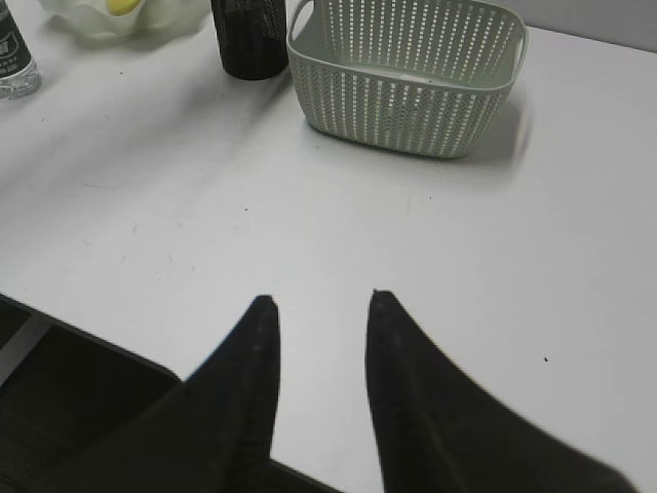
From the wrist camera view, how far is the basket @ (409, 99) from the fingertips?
33.5 cm

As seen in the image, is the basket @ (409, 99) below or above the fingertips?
above

